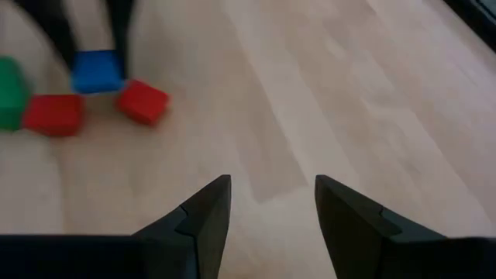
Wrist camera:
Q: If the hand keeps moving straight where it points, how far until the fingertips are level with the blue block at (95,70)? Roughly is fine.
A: 10cm
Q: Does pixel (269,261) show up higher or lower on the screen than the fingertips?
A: lower
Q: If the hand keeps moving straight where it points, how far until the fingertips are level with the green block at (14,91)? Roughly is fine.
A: 11cm
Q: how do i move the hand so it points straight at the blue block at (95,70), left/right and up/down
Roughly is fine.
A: 13cm to the left, 4cm up
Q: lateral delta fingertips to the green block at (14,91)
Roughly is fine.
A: 20cm to the left
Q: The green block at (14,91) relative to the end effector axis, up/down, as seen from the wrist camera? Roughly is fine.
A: 2cm up
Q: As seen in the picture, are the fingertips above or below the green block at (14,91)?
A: below
